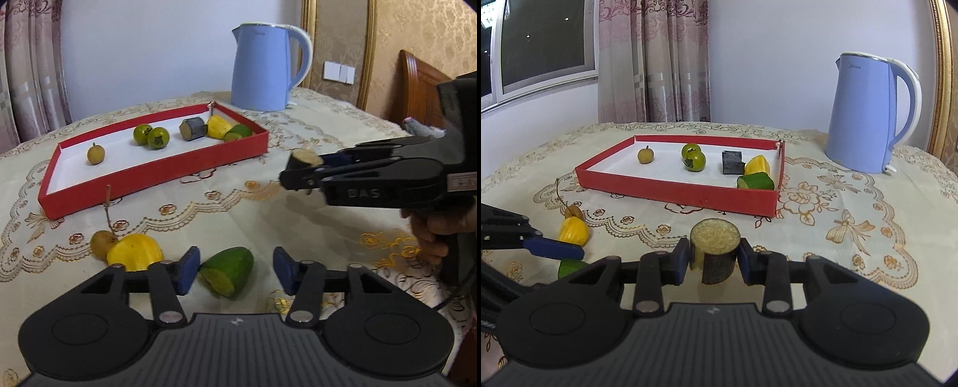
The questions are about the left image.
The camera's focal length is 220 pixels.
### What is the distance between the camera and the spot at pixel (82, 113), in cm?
About 100.4 cm.

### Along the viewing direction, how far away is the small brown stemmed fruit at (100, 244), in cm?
About 15.8 cm.

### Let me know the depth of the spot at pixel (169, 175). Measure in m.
About 0.257 m.

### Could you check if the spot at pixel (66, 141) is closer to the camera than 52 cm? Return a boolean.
True

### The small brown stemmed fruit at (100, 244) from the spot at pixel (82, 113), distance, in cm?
About 127.7 cm.

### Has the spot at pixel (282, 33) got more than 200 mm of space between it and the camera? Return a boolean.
True

